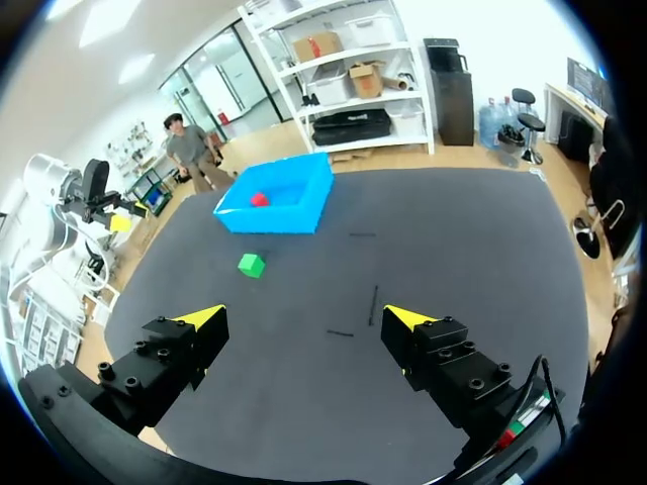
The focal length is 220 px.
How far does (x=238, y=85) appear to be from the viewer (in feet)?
9.878

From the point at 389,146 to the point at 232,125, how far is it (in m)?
3.317

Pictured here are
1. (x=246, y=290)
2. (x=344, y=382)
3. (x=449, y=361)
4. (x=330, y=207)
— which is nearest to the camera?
(x=449, y=361)

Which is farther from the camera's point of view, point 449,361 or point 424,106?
point 424,106

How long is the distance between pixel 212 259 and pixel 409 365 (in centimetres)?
46.1

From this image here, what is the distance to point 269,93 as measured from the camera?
3.028 metres

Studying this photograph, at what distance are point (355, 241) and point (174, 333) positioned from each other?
0.309 meters

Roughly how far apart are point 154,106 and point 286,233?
5177 millimetres

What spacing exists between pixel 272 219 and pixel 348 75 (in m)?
1.550

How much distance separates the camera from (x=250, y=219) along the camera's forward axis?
40.5 cm

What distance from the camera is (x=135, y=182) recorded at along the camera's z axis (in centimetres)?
308.6

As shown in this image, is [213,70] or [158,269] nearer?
[158,269]

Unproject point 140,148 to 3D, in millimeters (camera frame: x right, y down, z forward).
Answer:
(-3707, -1886, 3213)

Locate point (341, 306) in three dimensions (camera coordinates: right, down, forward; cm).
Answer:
(4.0, 9.7, 27.9)

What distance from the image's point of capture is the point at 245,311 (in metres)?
0.327

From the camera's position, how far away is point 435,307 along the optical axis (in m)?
0.226

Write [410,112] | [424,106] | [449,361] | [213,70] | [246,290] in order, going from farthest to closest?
[213,70] → [410,112] → [424,106] → [246,290] → [449,361]

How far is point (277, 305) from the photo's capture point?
12.42 inches

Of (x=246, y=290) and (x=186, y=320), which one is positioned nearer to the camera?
(x=186, y=320)

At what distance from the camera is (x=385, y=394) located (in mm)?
181

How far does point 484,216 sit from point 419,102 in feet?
5.747

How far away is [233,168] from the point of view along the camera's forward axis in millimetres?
2755

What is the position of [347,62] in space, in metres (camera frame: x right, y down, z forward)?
(0.295, -1.450, 1.338)
